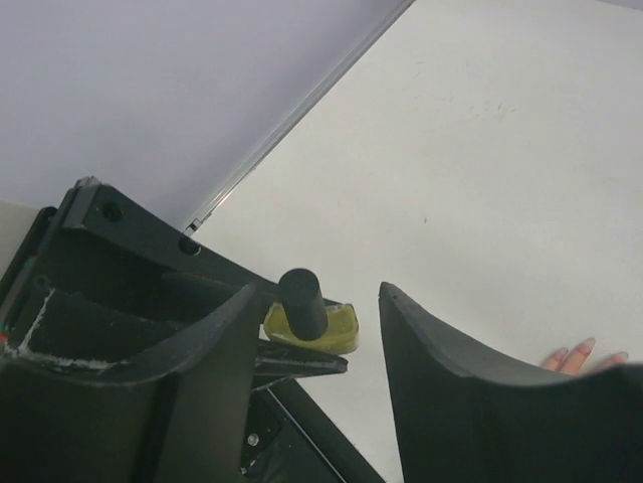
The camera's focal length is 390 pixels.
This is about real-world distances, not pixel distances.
Pixel (114, 355) and pixel (209, 389) sit about 7.3 cm from each other.
Pixel (568, 346) and pixel (550, 361) sit about 2.9 cm from each other.
Pixel (547, 41) and pixel (69, 449) sit about 72.3 cm from each other.
Depth comparison of pixel (550, 361) and pixel (114, 355): the farther is pixel (550, 361).
Along the camera's viewing axis, pixel (69, 449) is 4.2 cm out.
Pixel (559, 25) appears at a camera distance of 58.1 cm.
